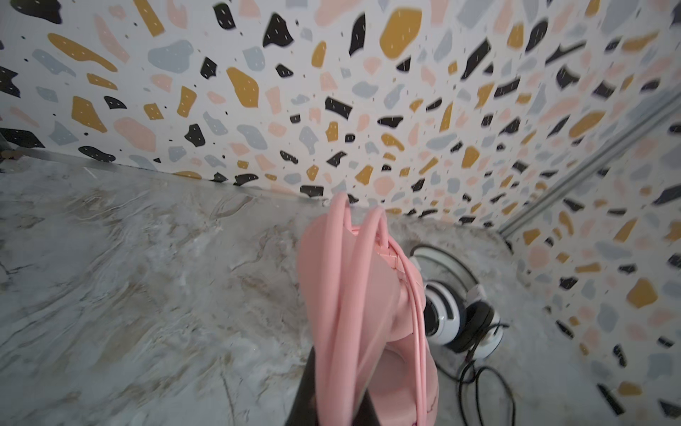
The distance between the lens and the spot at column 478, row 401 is 16.1 inches.
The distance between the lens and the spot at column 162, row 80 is 14.2 inches.
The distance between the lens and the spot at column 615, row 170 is 23.1 inches.
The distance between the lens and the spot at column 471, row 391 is 16.4 inches.
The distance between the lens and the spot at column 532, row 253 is 28.8 inches.
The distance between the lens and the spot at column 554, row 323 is 23.8 inches.
